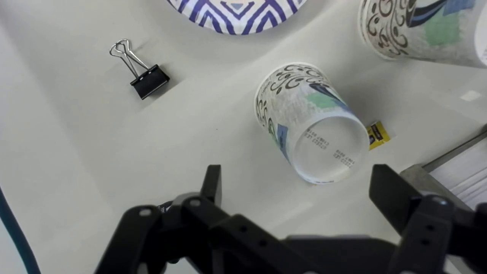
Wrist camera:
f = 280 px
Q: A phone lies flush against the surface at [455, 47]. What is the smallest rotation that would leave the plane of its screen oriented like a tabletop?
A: 84 deg
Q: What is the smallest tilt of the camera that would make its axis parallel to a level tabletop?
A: 63 deg
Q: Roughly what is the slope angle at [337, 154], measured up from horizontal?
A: 3 deg
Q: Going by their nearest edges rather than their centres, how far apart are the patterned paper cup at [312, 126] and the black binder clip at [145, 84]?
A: 8.9 centimeters
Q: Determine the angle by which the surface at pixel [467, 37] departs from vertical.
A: 14 deg
